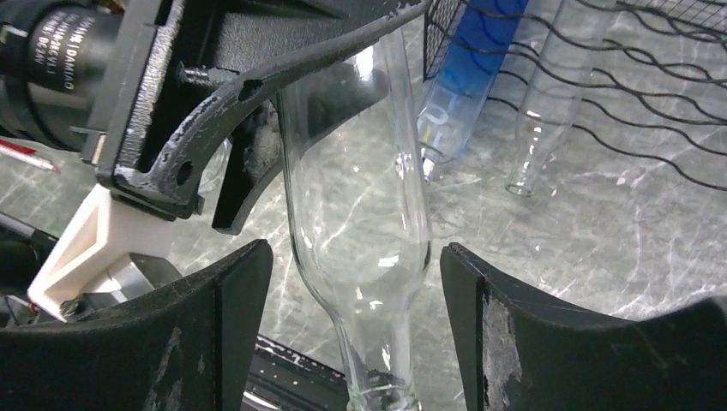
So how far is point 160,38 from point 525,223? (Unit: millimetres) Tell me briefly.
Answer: Just about 402 mm.
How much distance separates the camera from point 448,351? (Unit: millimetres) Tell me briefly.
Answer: 407 mm or so.
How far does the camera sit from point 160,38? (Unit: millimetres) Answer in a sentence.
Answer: It's roughly 106 mm from the lens.
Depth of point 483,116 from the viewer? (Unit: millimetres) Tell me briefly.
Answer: 448 mm or so.
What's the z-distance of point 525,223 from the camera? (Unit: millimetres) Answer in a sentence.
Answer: Point 525,223 sits about 422 mm away.
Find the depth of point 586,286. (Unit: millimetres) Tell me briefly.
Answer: Close to 404 mm.
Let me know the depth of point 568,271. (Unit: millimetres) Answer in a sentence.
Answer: It's about 409 mm away.
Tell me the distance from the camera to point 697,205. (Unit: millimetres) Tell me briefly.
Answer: 407 mm.
